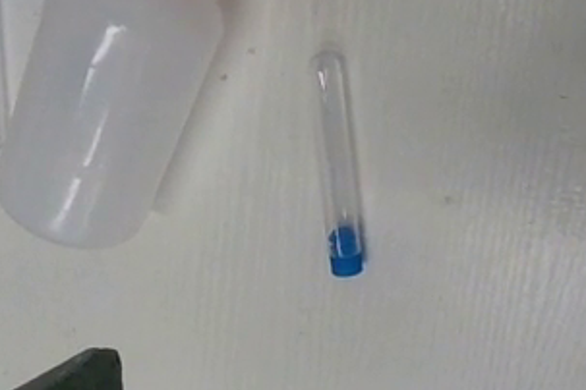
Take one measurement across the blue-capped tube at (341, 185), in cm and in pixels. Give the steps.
True span ≈ 8.6 cm
Edge pixels: (330, 50), (349, 277)
Apparent span = √((349 − 330)² + (277 − 50)²) = 228 px
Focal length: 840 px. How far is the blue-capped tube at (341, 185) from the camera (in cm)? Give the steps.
Distance = focal length × true span / apparent span = 840 × 8.6 / 228 = 31.7 cm
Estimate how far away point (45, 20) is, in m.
0.28
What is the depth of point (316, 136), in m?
0.32
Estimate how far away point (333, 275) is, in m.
0.34
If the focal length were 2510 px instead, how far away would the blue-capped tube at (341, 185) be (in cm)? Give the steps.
Distance = focal length × true span / apparent span = 2510 × 8.6 / 228 = 94.7 cm
